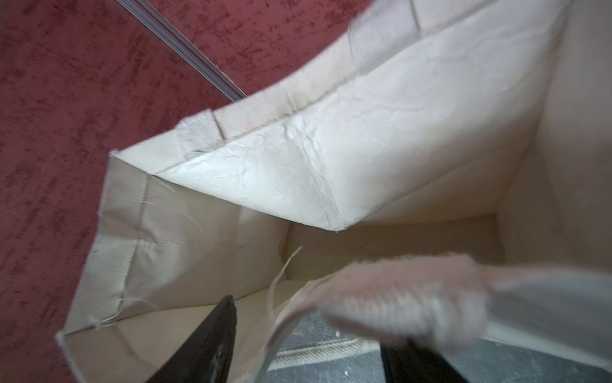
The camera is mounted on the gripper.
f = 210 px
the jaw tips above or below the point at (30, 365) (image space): Above.
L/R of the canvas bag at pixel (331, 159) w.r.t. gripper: Right.
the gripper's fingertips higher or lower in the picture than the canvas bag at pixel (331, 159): Lower.
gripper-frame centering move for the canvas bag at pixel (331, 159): 2.3 cm right / 2.6 cm up.
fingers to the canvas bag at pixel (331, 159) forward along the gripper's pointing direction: 11.2 cm.
